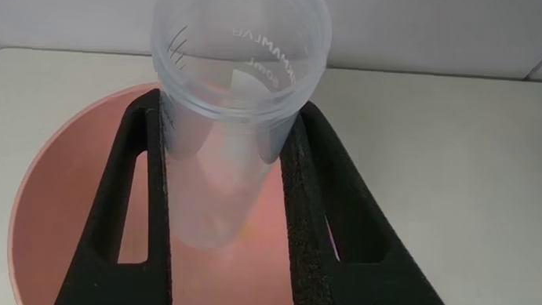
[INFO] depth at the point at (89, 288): 73 mm
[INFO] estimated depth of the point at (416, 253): 311 mm
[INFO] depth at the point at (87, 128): 254 mm
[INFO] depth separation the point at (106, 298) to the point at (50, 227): 175 mm
